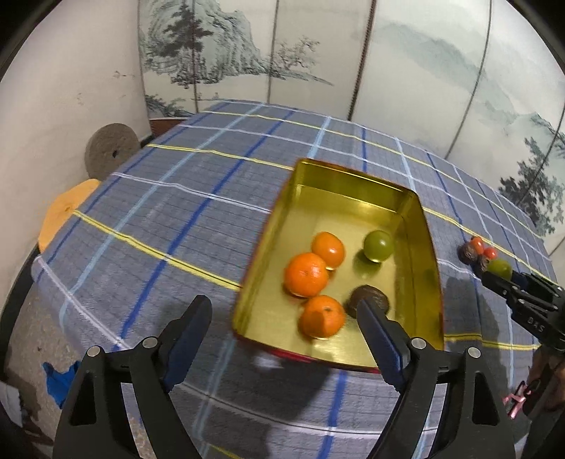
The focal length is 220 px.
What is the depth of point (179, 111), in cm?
117.5
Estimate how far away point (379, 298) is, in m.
0.179
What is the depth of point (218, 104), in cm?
55.8
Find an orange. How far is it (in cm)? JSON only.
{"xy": [307, 276], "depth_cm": 18.4}
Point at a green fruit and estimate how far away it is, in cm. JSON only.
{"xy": [377, 244], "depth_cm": 21.6}
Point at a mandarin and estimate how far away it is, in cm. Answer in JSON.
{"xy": [322, 317], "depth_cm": 16.3}
